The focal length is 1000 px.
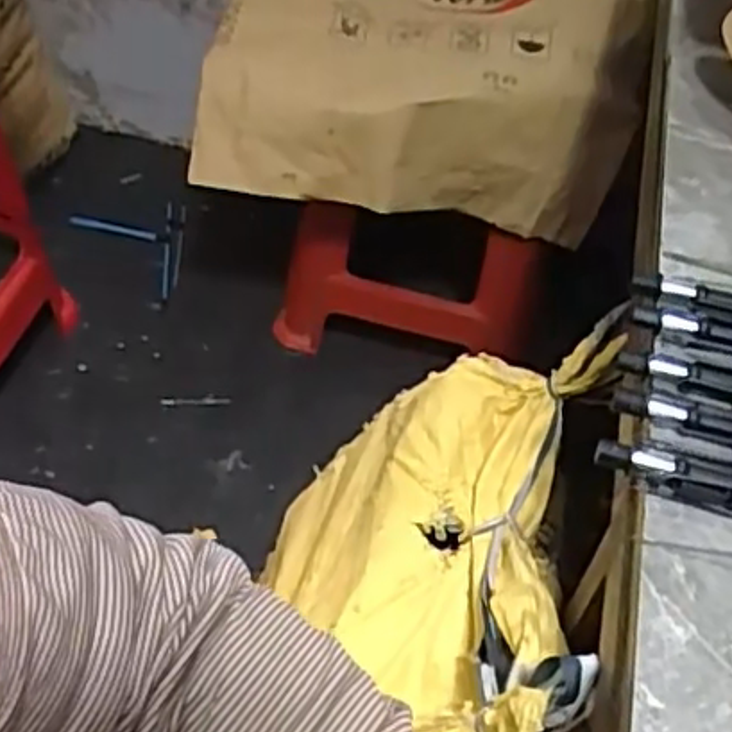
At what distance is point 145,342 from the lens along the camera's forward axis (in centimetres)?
147.6

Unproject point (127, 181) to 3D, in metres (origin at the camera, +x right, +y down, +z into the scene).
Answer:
(-0.400, -0.310, 1.690)

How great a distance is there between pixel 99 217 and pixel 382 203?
24.15 inches

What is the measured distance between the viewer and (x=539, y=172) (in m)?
1.24

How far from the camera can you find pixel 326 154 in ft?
3.84

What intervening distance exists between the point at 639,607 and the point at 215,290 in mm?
1248

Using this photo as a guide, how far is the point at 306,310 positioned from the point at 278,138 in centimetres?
37.0

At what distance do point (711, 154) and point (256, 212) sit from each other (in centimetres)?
102.0

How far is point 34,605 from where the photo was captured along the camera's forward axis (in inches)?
10.26

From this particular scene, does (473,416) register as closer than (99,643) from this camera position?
No

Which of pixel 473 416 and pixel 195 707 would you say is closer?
pixel 195 707

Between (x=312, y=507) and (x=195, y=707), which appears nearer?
(x=195, y=707)

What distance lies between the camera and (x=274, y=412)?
1.42m

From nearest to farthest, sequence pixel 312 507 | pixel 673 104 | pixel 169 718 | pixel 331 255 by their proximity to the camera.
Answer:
pixel 169 718 < pixel 673 104 < pixel 312 507 < pixel 331 255

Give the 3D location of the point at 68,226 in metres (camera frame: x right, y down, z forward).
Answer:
(-0.479, -0.225, 1.620)

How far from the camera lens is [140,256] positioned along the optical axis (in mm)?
1627

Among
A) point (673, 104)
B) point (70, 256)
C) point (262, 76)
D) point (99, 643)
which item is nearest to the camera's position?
point (99, 643)

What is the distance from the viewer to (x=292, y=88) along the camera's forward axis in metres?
1.17

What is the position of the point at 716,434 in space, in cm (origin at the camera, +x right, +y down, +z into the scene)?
(17.8, 3.4, 50.3)

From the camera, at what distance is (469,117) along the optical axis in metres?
1.19

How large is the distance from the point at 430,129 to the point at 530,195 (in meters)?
0.17

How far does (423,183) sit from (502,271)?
8.56 inches

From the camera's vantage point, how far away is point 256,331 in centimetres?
151.2
